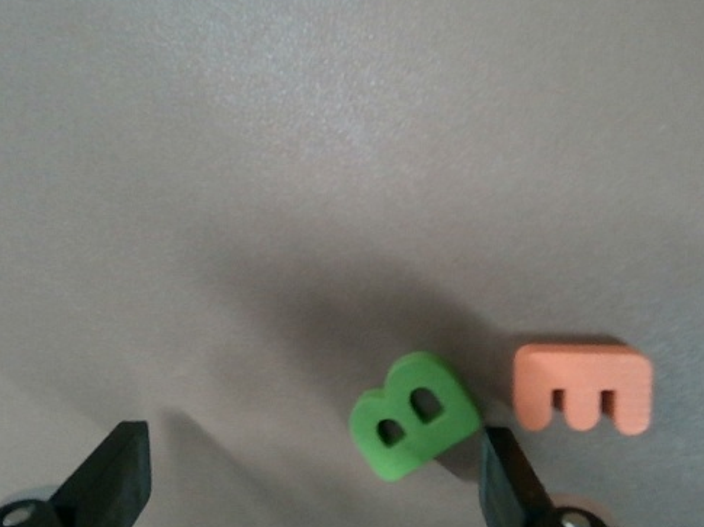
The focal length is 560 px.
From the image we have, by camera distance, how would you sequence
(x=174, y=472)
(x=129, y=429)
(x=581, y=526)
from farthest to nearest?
1. (x=174, y=472)
2. (x=129, y=429)
3. (x=581, y=526)

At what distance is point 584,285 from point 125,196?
126mm

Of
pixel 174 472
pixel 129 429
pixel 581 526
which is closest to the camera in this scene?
pixel 581 526

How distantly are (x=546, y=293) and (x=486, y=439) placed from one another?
0.04m

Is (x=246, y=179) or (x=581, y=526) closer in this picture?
(x=581, y=526)

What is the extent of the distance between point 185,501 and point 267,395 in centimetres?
4.1

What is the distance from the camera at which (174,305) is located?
0.16 m

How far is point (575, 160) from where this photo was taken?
142 mm

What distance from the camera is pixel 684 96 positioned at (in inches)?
5.40

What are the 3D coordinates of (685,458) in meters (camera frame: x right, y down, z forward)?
(0.087, 0.051, 0.148)

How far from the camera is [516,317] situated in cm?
14.9

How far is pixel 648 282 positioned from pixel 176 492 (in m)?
0.14

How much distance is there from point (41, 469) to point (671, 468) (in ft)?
0.59

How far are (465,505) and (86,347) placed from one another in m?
0.12

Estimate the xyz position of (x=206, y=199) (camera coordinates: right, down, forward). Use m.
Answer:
(-0.040, -0.018, 0.154)

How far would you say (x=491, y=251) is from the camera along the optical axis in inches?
5.80

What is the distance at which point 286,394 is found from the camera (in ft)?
0.52

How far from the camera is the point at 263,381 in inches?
6.25

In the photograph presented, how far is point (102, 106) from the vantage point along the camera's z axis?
0.505ft

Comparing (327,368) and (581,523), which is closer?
(581,523)

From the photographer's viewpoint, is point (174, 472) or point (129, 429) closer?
point (129, 429)

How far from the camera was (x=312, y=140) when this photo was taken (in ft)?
0.49

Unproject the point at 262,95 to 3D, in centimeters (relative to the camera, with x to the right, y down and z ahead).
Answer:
(-2.4, -4.5, 14.9)
